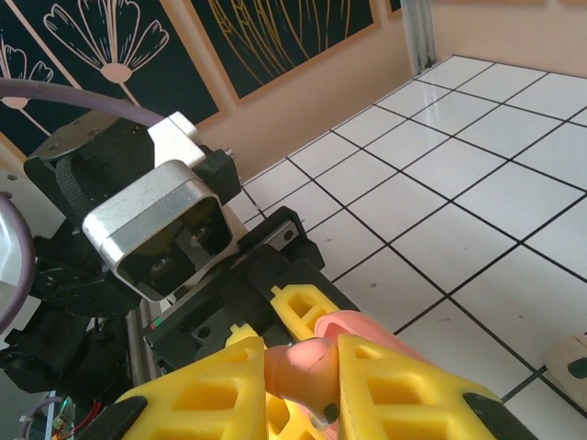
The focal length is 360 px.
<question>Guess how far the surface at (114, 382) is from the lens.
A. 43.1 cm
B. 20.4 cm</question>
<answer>A</answer>
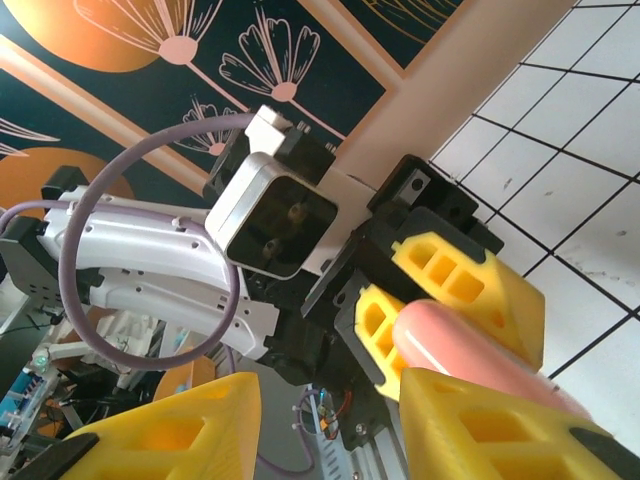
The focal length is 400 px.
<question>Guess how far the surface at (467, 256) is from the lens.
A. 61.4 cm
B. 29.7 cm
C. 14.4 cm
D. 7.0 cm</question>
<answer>C</answer>
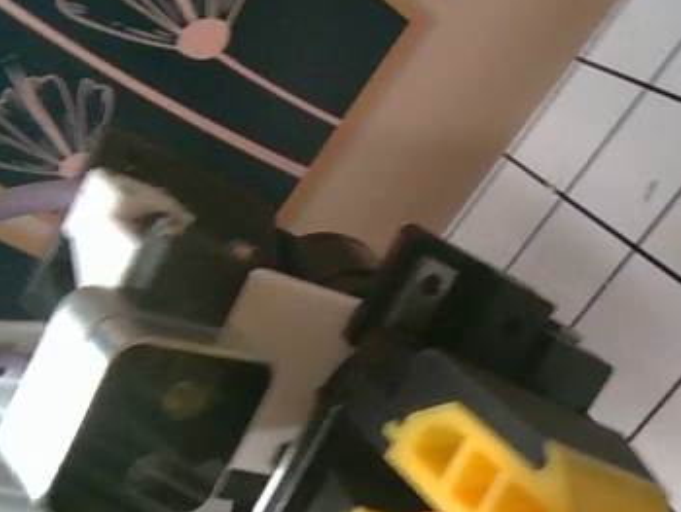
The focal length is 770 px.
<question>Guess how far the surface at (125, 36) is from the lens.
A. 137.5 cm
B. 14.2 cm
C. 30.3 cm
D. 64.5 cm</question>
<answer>D</answer>
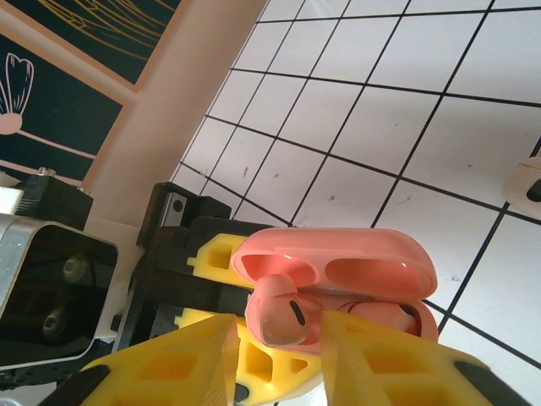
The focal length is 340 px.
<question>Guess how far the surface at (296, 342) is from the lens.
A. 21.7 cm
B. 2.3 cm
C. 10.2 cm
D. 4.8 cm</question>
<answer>C</answer>
